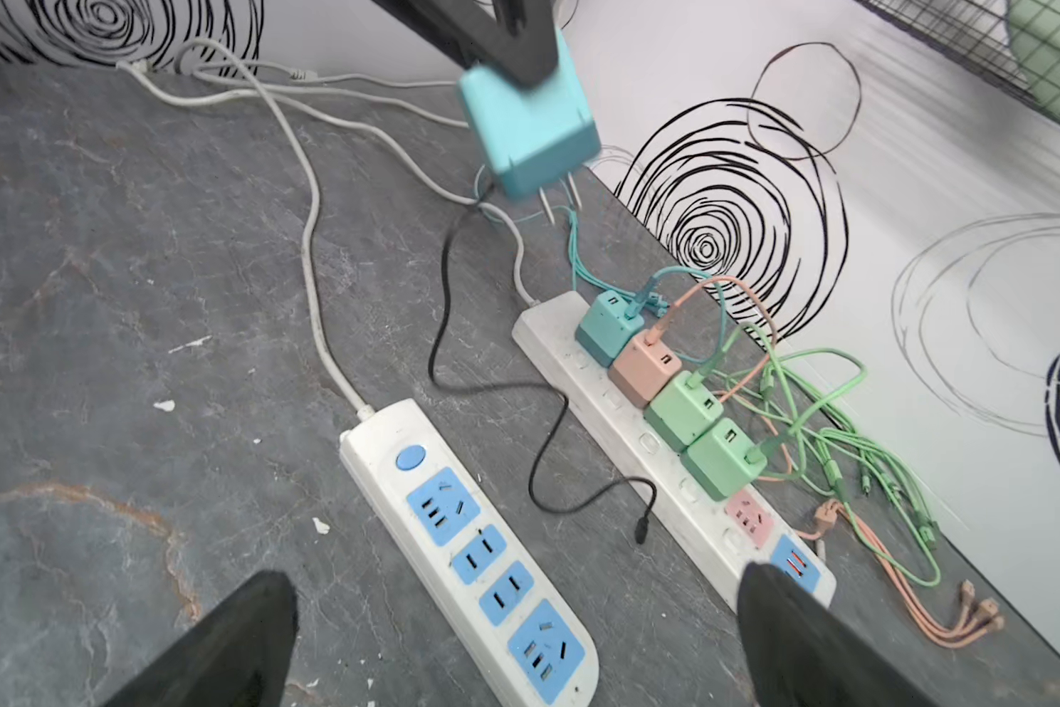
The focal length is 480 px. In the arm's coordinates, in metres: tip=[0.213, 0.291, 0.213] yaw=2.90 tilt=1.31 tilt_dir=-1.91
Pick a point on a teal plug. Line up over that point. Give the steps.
Teal plug: pixel (532, 128)
Where the gripper would land: below the picture
Error right in the picture ≈ -0.009 m
Error up in the picture ≈ 0.131 m
Picture right, in the arm's axes = (cos(yaw), sin(yaw)) = (cos(2.90), sin(2.90)) = (-0.971, 0.239)
Picture up, in the arm's axes = (-sin(yaw), cos(yaw)) = (-0.239, -0.971)
Move = error right × picture right + error up × picture up = -0.009 × (-0.971, 0.239) + 0.131 × (-0.239, -0.971) = (-0.023, -0.129) m
Target = tip + move = (0.213, 0.291) + (-0.023, -0.129) = (0.190, 0.162) m
Distance to move = √((-0.023)² + (-0.129)²) = 0.131 m
Lined up already (within 0.02 m)? 0.131 ≥ 0.02, so no
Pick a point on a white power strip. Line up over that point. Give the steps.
White power strip: pixel (523, 635)
Where the gripper would land: below the picture
Error right in the picture ≈ 0.070 m
Error up in the picture ≈ 0.044 m
Picture right, in the arm's axes = (cos(yaw), sin(yaw)) = (cos(2.90), sin(2.90)) = (-0.971, 0.239)
Picture up, in the arm's axes = (-sin(yaw), cos(yaw)) = (-0.239, -0.971)
Move = error right × picture right + error up × picture up = 0.070 × (-0.971, 0.239) + 0.044 × (-0.239, -0.971) = (-0.078, -0.026) m
Target = tip + move = (0.213, 0.291) + (-0.078, -0.026) = (0.135, 0.265) m
Distance to move = √((-0.078)² + (-0.026)²) = 0.082 m
Lined up already (within 0.02 m)? 0.082 ≥ 0.02, so no
